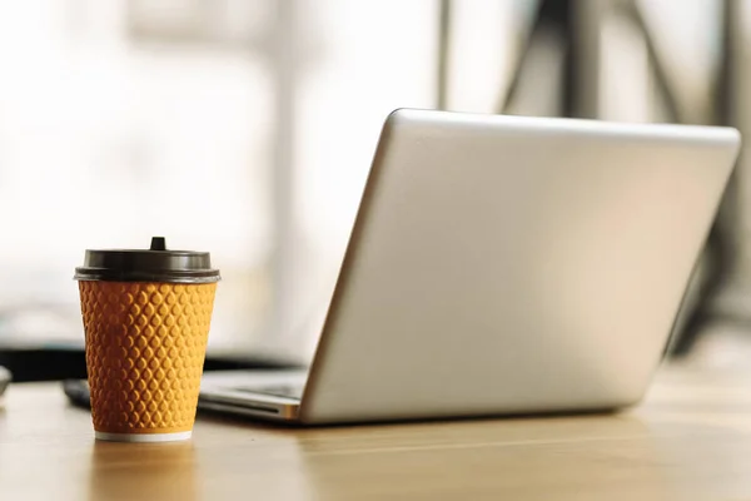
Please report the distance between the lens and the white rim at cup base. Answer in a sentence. Measured from the camera, the white rim at cup base is 104.8 cm away.
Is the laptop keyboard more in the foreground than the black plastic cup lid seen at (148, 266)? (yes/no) no
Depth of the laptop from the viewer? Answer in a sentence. As far as I can tell, the laptop is 112.9 cm from the camera.
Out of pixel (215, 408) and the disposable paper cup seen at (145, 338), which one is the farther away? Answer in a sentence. Of pixel (215, 408) and the disposable paper cup seen at (145, 338), the more distant from the viewpoint is pixel (215, 408).
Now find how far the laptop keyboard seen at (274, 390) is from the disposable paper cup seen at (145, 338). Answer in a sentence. The 3D distance between the disposable paper cup seen at (145, 338) and the laptop keyboard seen at (274, 390) comes to 21.0 cm.
